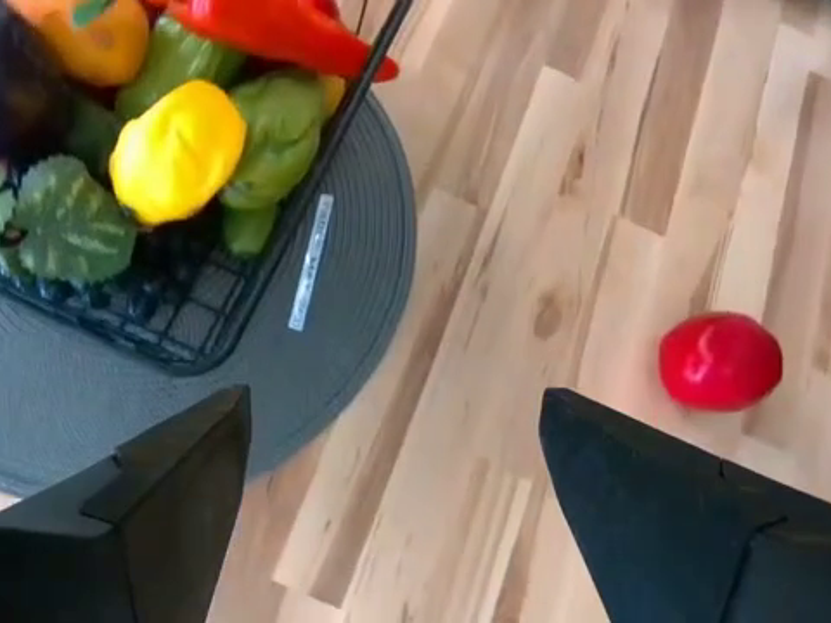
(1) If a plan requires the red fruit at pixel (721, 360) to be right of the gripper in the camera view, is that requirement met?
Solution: yes
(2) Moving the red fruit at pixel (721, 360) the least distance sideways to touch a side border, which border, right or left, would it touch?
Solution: right
